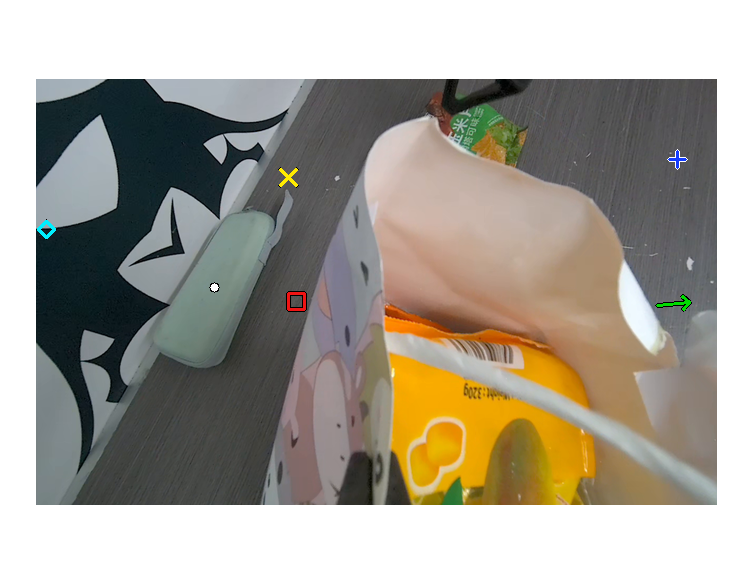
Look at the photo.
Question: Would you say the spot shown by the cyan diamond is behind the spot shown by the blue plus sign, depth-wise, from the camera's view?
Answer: no

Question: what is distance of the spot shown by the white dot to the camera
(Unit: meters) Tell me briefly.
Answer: Somewhere near 0.382 m.

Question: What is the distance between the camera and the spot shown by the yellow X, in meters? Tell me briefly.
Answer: About 0.465 m from the camera.

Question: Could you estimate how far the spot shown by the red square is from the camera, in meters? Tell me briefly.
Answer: The spot shown by the red square sits about 0.403 m away.

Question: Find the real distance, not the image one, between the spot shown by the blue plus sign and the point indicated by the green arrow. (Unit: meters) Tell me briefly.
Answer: Straight line: 0.154 m.

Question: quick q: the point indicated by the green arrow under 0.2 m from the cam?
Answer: no

